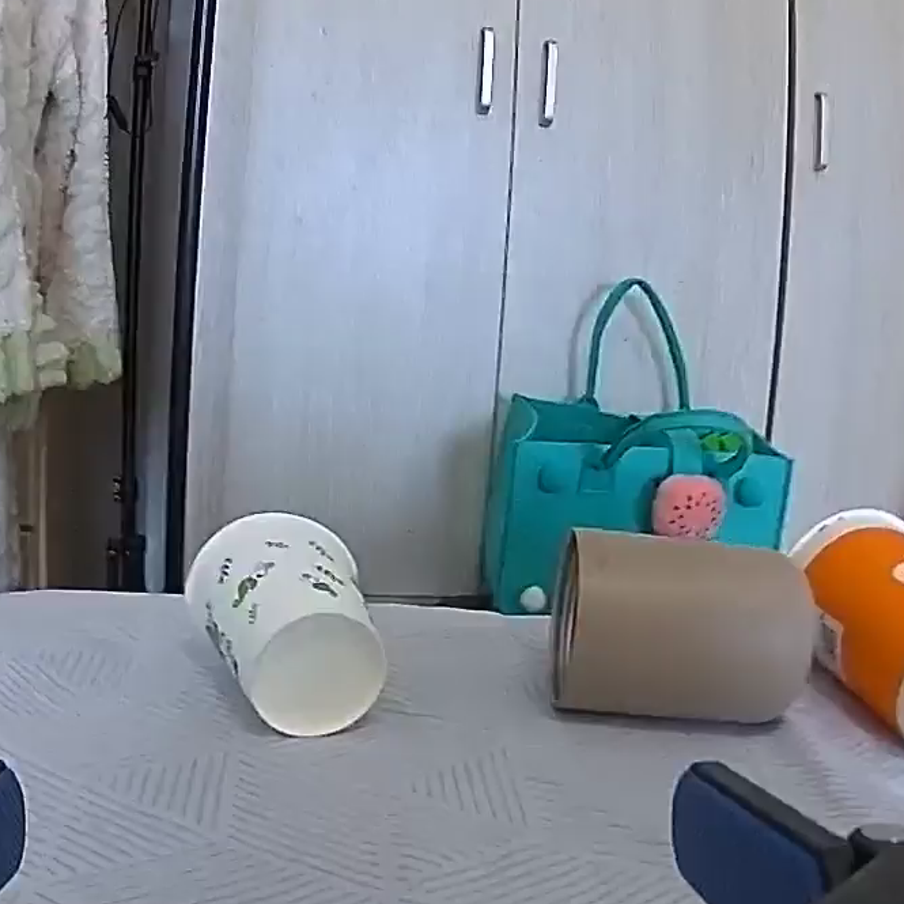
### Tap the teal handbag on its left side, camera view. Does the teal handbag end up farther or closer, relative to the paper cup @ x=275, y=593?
farther

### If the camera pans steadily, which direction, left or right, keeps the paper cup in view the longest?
left

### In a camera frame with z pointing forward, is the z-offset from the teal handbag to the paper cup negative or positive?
negative

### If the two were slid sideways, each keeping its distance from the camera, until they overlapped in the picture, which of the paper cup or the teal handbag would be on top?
the paper cup

